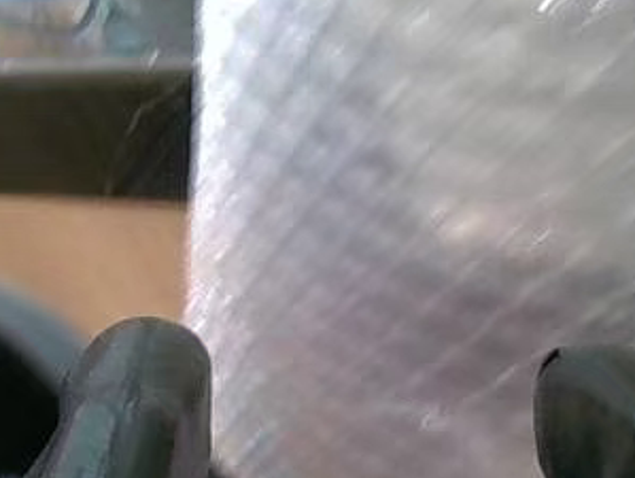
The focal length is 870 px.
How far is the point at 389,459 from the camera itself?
0.185m

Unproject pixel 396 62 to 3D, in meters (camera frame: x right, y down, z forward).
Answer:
(0.012, -0.027, 0.138)

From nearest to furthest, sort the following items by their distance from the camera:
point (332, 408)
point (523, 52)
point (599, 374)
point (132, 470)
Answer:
point (132, 470) → point (599, 374) → point (523, 52) → point (332, 408)

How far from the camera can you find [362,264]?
0.530ft

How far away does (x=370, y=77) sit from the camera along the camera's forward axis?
5.58 inches

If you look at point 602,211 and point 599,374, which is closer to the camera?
point 599,374

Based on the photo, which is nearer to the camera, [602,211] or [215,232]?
[602,211]

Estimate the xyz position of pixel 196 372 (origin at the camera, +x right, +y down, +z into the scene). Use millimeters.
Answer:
(-13, 14, 90)

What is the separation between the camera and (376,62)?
0.458ft

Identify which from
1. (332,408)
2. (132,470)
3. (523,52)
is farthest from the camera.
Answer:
(332,408)

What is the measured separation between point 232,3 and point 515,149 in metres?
0.057

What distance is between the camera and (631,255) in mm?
137

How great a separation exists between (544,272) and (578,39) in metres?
0.040

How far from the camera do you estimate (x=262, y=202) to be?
17.2 cm

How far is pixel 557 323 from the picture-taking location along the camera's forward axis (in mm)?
148

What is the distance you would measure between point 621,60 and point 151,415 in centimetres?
8.3

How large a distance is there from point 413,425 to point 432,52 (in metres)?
0.081

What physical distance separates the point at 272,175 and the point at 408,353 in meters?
0.044

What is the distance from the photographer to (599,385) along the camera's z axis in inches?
3.36

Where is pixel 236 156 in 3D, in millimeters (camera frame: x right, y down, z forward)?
(-16, -16, 172)

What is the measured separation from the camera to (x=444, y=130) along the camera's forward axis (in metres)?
0.139

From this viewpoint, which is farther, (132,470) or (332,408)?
(332,408)
